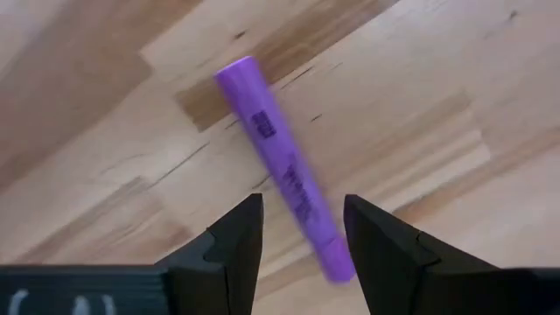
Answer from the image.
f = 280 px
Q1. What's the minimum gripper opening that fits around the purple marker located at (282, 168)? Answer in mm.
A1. roughly 17 millimeters

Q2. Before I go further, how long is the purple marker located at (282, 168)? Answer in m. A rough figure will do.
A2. roughly 0.12 meters

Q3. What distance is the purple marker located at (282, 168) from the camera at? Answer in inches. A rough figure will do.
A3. roughly 5 inches

